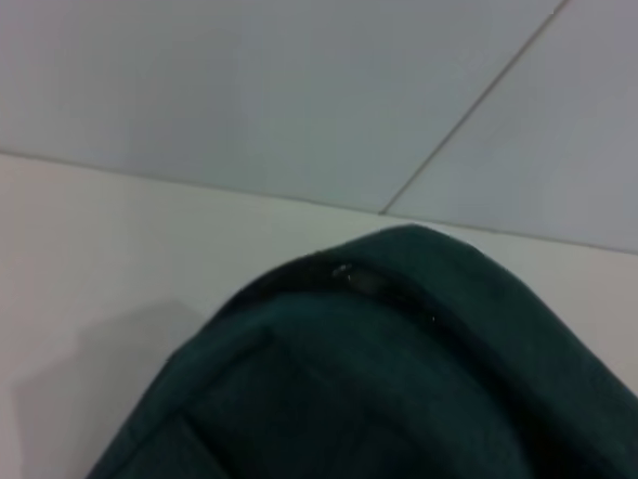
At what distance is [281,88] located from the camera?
1.293ft

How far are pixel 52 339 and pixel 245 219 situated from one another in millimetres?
160

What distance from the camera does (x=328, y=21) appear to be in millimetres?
367

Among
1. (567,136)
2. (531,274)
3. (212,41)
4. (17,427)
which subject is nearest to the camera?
(17,427)

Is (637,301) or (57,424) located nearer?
(57,424)

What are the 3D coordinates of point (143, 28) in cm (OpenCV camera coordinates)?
(-9.0, -10.8, 34.0)

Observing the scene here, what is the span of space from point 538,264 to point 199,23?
386 mm

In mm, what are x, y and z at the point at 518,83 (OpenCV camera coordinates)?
(130, -102, 438)

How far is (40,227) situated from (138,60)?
106 millimetres

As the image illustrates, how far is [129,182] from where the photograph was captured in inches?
16.43

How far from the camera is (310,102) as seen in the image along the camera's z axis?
1.342 ft

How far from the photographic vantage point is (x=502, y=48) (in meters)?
0.410

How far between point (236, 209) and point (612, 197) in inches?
13.17

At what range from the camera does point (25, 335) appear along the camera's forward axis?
32.2cm

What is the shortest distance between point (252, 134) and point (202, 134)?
0.032m

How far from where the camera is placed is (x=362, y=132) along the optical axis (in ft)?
1.446

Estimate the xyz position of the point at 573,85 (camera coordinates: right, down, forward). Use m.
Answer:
(0.170, -0.103, 0.451)

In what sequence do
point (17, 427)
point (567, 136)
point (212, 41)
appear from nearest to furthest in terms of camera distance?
point (17, 427) < point (212, 41) < point (567, 136)

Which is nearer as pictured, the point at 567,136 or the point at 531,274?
the point at 567,136

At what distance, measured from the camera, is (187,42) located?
353 mm

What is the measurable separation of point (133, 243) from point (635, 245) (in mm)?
502

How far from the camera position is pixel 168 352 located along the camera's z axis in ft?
1.168

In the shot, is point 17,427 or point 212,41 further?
point 212,41
